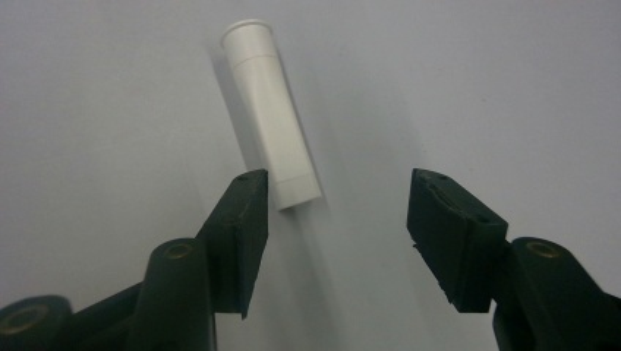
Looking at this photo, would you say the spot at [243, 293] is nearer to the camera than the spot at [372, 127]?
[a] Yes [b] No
[a] Yes
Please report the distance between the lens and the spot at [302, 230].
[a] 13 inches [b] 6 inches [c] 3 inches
[b] 6 inches
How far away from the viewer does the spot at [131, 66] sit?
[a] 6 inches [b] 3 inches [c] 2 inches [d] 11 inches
[a] 6 inches
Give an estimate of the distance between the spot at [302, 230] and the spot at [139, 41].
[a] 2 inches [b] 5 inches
[b] 5 inches
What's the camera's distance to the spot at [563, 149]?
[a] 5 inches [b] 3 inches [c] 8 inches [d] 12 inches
[c] 8 inches
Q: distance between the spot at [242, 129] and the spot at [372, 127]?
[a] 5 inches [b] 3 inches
[b] 3 inches
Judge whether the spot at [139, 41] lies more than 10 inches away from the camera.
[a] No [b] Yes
[a] No
